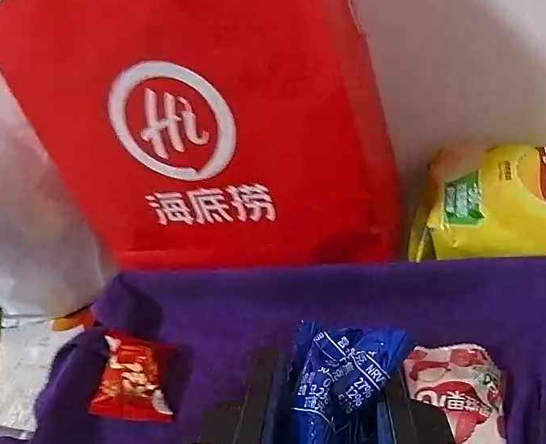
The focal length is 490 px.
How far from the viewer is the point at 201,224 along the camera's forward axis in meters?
0.347

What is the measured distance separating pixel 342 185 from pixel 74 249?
25.1cm

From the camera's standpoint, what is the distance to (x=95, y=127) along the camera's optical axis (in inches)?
12.24

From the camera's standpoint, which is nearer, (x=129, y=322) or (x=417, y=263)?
(x=417, y=263)

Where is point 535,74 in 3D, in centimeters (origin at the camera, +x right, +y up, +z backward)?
(19.6, 11.4, -32.5)

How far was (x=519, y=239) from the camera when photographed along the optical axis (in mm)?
294

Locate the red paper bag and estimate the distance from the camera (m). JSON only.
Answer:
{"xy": [204, 93], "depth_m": 0.272}

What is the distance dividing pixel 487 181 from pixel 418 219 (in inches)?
2.21

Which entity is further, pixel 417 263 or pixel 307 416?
pixel 417 263

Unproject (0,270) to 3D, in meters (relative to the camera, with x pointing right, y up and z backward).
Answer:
(-0.238, -0.040, -0.382)

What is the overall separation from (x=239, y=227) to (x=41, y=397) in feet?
0.639

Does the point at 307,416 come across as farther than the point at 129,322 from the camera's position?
No

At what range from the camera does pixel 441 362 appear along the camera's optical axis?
26.4cm

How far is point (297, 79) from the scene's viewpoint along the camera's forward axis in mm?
249

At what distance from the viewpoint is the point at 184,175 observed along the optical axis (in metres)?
0.320

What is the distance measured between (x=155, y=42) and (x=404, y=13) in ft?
0.589

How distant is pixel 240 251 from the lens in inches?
13.93

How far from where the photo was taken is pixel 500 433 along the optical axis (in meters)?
0.223
